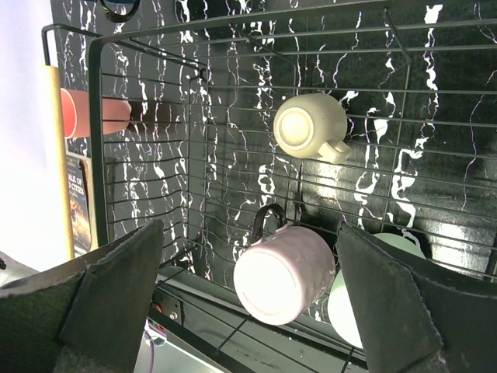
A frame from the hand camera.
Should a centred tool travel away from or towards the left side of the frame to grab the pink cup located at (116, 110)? Towards.
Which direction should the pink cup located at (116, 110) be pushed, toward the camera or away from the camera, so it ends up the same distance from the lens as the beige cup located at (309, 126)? Toward the camera.
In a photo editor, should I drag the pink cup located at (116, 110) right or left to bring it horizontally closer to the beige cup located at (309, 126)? Right.
